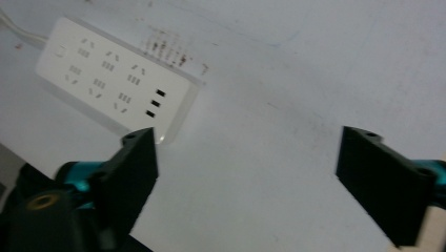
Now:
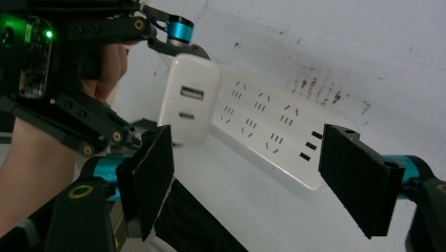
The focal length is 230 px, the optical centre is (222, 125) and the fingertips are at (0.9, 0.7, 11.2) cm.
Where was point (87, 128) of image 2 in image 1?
out of view
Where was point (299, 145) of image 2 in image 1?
[145, 103]
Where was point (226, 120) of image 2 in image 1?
[72, 81]
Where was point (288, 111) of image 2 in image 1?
[136, 71]
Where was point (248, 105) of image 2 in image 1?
[96, 65]
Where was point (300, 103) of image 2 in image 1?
[147, 63]
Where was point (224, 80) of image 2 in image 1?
[69, 36]
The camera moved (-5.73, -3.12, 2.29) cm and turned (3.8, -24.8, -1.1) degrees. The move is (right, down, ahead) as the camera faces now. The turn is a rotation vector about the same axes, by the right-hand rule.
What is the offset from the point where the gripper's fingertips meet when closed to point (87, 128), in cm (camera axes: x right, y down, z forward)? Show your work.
In image 1: out of view, so can't triangulate
Estimated depth ~ 15.7 cm
Right of the camera = (x - centre x) * depth / focal length = (87 - 222) * 15.7 / 230 = -9.2 cm
Down from the camera = (y - centre y) * depth / focal length = (128 - 125) * 15.7 / 230 = 0.2 cm
Offset = (right, down, depth) - fingertips = (-9.2, 0.2, 15.7) - (0.9, 0.7, 11.2) = (-10.1, -0.5, 4.5) cm
Between the fingers? no
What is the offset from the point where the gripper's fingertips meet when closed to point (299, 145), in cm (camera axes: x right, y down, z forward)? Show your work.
In image 1: (145, 103)
Lens distortion: small
With the camera's turn undone = (145, 103) rotated by (-3.8, 24.8, 1.1) degrees = (248, 119)
Parallax in x = 248 - 299 = -51 px
Pixels from centre = 248 - 222 = 26 px
Depth = (focal length * move right - pixels from centre * move ahead) / parallax = (230 * (-5.73) - 26 * 2.29) / (-51) = (-1317.9 - 59.54) / (-51) = -1377.44 / (-51) = 27.0 cm
Right of the camera = (x - centre x) * depth / focal length = (299 - 222) * 27.0 / 230 = 9.0 cm
Down from the camera = (y - centre y) * depth / focal length = (145 - 125) * 27.0 / 230 = 2.3 cm
Offset = (right, down, depth) - fingertips = (9.0, 2.3, 27.0) - (0.9, 0.7, 11.2) = (8.1, 1.6, 15.8) cm
Between the fingers? no
